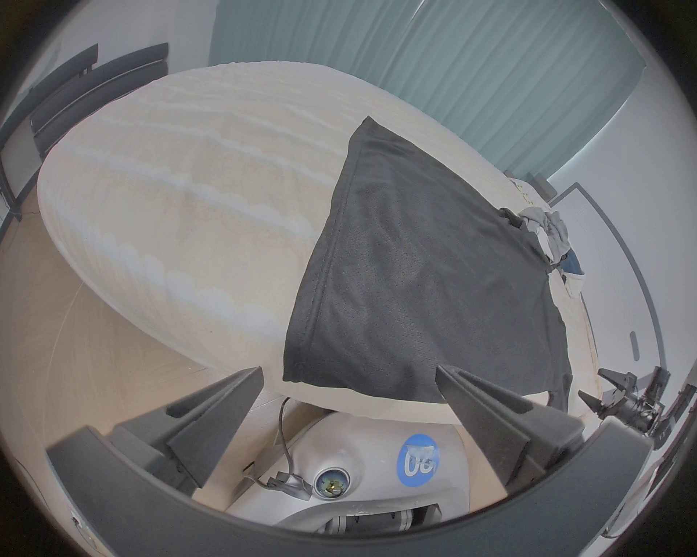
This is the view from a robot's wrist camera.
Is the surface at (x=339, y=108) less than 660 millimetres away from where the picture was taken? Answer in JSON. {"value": true}
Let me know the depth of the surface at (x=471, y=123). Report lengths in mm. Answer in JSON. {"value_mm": 1027}
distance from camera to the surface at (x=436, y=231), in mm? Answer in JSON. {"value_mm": 197}
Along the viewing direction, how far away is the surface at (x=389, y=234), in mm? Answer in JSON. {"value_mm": 162}
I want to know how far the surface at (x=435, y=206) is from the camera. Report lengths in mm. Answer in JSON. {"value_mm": 225}
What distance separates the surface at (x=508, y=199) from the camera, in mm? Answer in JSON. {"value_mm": 575}
